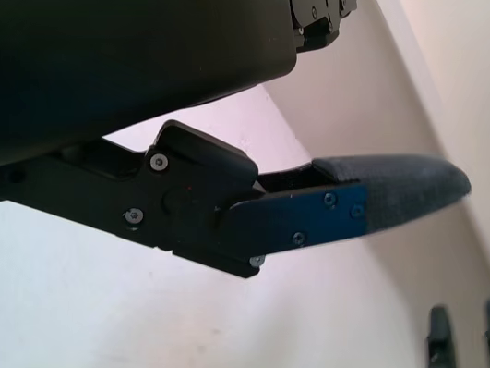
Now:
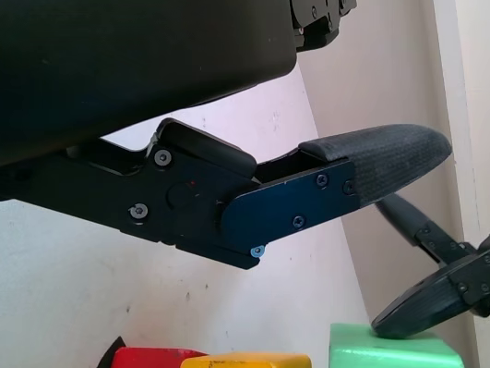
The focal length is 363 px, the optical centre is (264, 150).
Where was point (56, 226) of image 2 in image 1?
[65, 338]
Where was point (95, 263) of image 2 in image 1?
[109, 352]
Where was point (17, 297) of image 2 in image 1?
out of view
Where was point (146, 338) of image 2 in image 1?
out of view
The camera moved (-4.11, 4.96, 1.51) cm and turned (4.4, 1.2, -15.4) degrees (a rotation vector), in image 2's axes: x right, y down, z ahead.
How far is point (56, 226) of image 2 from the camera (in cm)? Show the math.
In image 1: (65, 338)
Lens distortion: small
With the camera's turn undone = (65, 338) rotated by (-4.4, -1.2, 15.4) degrees = (-2, 312)
Disparity in y = 312 − 226 = 86 px
Pixels from centre = 312 − 150 = 162 px
Depth = (focal length × move down − pixels from centre × move ahead) ÷ disparity = (363 × 4.96 − 162 × 1.51) ÷ 86 = (1800.48 − 244.62) ÷ 86 = 1555.86 ÷ 86 = 18.1 cm
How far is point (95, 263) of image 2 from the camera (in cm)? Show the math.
In image 1: (109, 352)
Lens distortion: small
With the camera's turn undone = (109, 352) rotated by (-4.4, -1.2, 15.4) degrees = (38, 339)
Disparity in y = 339 − 263 = 76 px
Pixels from centre = 339 − 150 = 189 px
Depth = (focal length × move down − pixels from centre × move ahead) ÷ disparity = (363 × 4.96 − 189 × 1.51) ÷ 76 = (1800.48 − 285.39) ÷ 76 = 1515.09 ÷ 76 = 19.9 cm
